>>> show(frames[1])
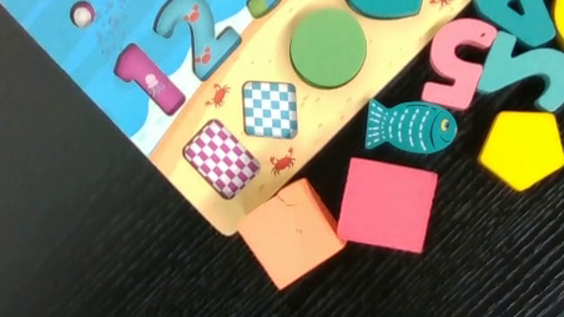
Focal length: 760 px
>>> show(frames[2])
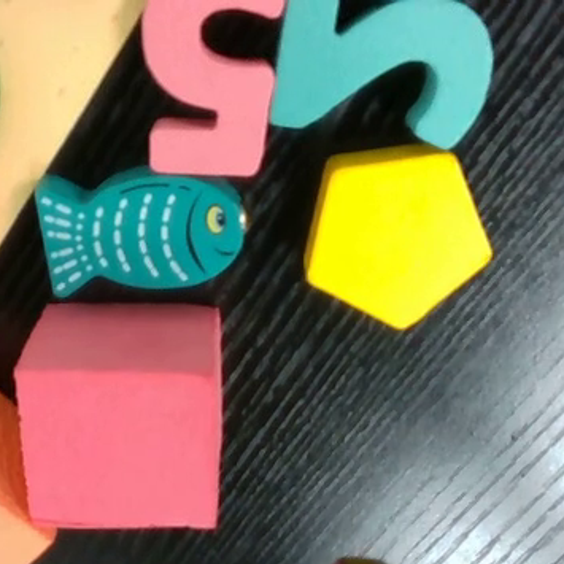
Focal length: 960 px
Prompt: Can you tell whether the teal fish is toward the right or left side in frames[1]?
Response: right

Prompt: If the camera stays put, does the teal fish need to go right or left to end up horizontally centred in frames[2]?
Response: right

